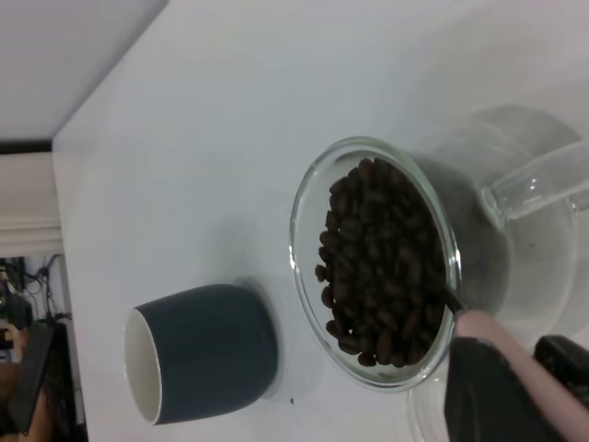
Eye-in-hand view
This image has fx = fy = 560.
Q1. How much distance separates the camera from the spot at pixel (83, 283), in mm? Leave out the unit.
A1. 871

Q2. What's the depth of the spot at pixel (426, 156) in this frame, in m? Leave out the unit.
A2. 0.271

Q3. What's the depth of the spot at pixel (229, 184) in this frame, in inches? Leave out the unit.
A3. 17.4

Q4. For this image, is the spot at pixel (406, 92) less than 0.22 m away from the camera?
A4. No.

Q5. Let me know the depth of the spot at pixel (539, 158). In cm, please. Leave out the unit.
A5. 22.5

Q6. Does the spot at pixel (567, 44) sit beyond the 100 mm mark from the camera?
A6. Yes.

